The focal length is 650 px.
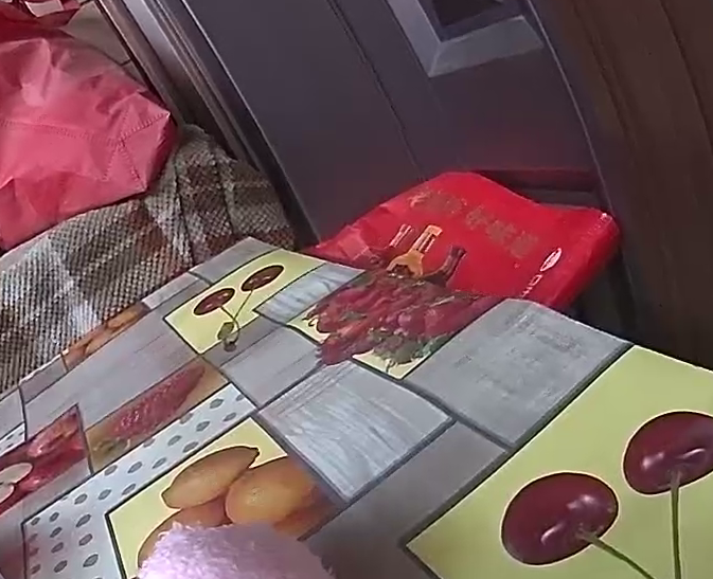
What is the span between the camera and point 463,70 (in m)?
0.681

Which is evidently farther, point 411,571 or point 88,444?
point 88,444

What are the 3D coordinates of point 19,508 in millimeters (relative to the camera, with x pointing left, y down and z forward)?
(217, 140, 367)

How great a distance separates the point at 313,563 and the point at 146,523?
0.154 m

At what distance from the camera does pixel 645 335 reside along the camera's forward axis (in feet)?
2.003

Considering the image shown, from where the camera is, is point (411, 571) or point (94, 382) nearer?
point (411, 571)

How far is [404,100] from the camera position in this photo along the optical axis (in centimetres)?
81.4

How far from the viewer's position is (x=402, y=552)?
213mm

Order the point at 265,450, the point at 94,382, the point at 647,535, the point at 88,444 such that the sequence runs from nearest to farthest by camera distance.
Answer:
1. the point at 647,535
2. the point at 265,450
3. the point at 88,444
4. the point at 94,382

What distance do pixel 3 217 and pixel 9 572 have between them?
1.803 feet

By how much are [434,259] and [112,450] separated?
1.375 ft

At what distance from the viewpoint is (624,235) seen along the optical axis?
581 millimetres

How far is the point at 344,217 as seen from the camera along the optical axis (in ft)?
2.757

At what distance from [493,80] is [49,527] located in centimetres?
57.5

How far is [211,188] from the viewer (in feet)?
2.467

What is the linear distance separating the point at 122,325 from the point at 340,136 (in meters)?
0.378

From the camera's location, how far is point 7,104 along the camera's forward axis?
0.692 m

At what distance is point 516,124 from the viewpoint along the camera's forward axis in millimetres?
655

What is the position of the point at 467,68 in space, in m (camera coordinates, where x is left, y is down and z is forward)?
(-0.129, -0.238, 0.673)

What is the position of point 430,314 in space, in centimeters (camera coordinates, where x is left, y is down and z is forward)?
(-4.1, 1.3, 35.7)

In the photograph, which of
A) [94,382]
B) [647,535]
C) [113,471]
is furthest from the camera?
[94,382]

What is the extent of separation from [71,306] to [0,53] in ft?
1.115

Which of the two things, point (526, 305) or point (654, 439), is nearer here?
point (654, 439)
